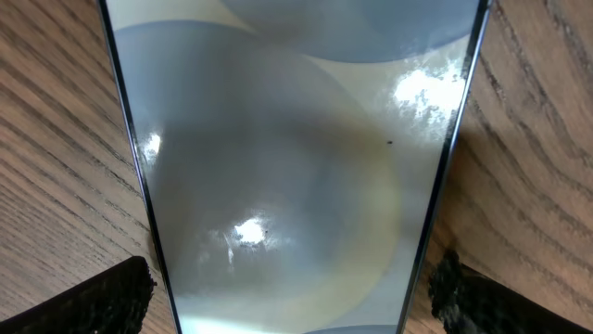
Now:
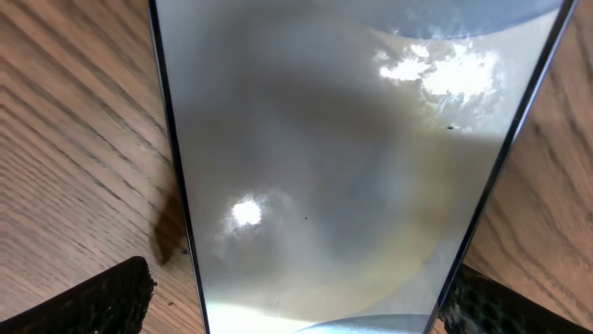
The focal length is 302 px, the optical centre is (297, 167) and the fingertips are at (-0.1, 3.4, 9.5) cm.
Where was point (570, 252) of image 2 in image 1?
[510, 252]
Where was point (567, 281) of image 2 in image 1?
[513, 281]
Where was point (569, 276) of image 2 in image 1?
[514, 275]
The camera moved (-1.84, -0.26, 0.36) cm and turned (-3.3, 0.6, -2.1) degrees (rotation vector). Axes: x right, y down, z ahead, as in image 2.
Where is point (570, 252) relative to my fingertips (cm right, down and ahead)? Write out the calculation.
In image 1: (510, 252)
Lens distortion: small
Corrected for the turn = (510, 252) rotated by (3.3, -0.6, 2.1) degrees = (499, 240)
Disparity in x = 499 - 570 = -71 px
Pixels from centre = 499 - 297 = 202 px
Depth = (focal length * move right - pixels from centre * move ahead) / disparity = (302 * (-1.84) - 202 * 0.36) / (-71) = (-555.68 - 72.72) / (-71) = -628.4 / (-71) = 8.9 cm
Right of the camera = (x - centre x) * depth / focal length = (570 - 297) * 8.9 / 302 = 8.0 cm
Down from the camera = (y - centre y) * depth / focal length = (252 - 167) * 8.9 / 302 = 2.5 cm
From the fingertips = (right, down, depth) - fingertips = (8.0, 2.5, 8.9) - (-0.1, 3.4, 9.5) = (8.1, -0.9, -0.6) cm
Between the fingers? no
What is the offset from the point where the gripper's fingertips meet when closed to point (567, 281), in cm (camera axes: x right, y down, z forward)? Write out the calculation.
In image 1: (513, 281)
Lens distortion: small
Corrected for the turn = (513, 281) rotated by (3.3, -0.6, 2.1) degrees = (500, 268)
Disparity in x = 500 - 567 = -67 px
Pixels from centre = 500 - 297 = 203 px
Depth = (focal length * move right - pixels from centre * move ahead) / disparity = (302 * (-1.84) - 203 * 0.36) / (-67) = (-555.68 - 73.08) / (-67) = -628.76 / (-67) = 9.4 cm
Right of the camera = (x - centre x) * depth / focal length = (567 - 297) * 9.4 / 302 = 8.4 cm
Down from the camera = (y - centre y) * depth / focal length = (281 - 167) * 9.4 / 302 = 3.5 cm
From the fingertips = (right, down, depth) - fingertips = (8.4, 3.5, 9.4) - (-0.1, 3.4, 9.5) = (8.5, 0.1, -0.1) cm
Between the fingers? no
